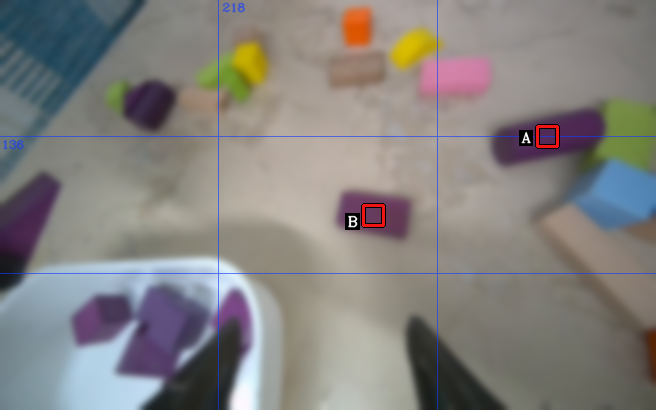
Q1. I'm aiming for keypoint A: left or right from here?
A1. Right.

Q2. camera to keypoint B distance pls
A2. 197 millimetres.

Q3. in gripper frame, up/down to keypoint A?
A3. 53 millimetres up.

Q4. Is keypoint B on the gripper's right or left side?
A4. Right.

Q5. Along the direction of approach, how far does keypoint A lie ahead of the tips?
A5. 114 millimetres.

